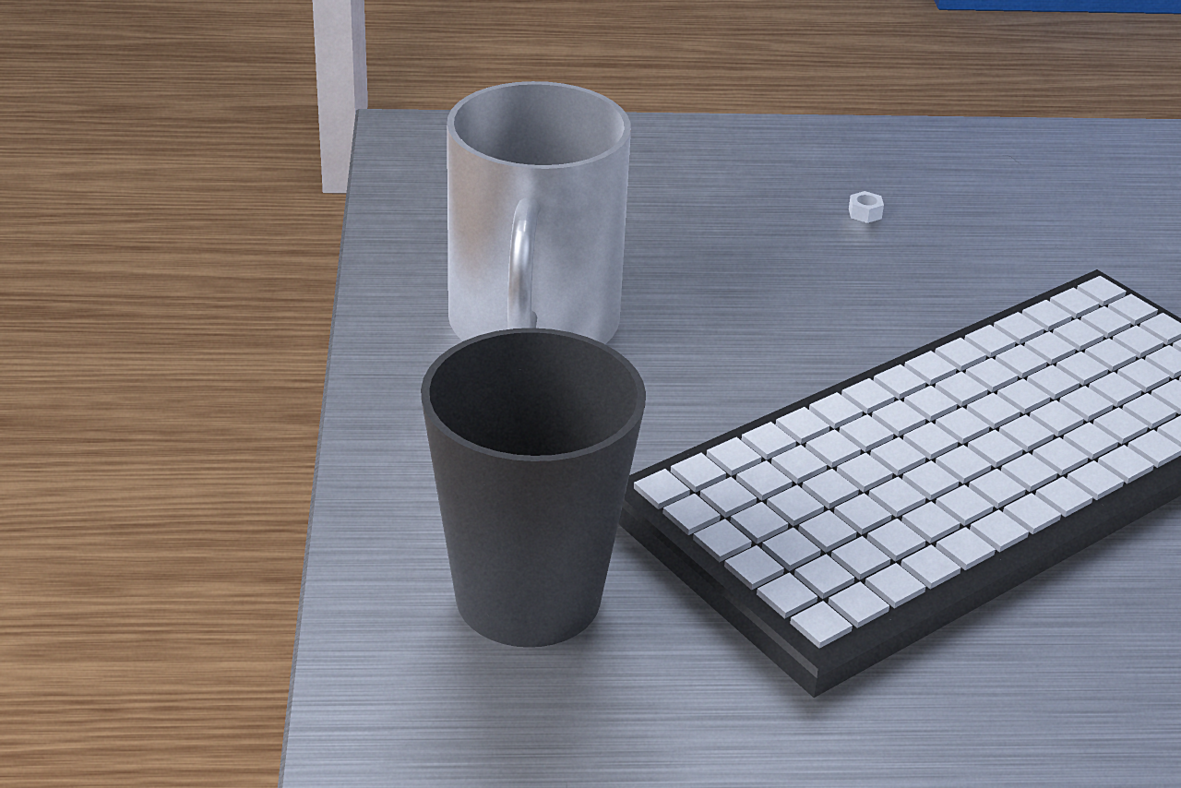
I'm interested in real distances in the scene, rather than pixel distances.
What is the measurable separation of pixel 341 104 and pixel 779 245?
1299 millimetres

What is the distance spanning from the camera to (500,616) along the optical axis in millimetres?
676

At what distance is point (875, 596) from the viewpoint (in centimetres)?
69.1

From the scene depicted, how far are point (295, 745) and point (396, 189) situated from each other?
15.21 inches

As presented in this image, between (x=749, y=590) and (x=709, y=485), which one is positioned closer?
(x=749, y=590)

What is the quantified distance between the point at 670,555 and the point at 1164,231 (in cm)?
38.3

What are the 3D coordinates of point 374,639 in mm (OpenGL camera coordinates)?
(-81, -92, -686)

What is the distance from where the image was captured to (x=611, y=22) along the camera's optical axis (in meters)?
2.63

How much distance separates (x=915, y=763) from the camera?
647 mm

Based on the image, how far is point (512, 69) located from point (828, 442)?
1.80 m

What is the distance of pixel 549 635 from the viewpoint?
683 mm

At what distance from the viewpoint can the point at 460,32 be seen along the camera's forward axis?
2.58 m

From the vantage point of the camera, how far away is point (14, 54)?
2.47 metres

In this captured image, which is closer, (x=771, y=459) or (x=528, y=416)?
(x=528, y=416)

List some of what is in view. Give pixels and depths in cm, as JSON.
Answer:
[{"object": "cup", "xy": [524, 506], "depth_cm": 63.4}, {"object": "mug", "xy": [536, 209], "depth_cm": 77.5}]

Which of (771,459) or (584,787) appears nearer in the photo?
(584,787)

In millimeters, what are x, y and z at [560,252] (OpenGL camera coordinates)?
(-13, 62, -800)

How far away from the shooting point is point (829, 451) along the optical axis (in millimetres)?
761
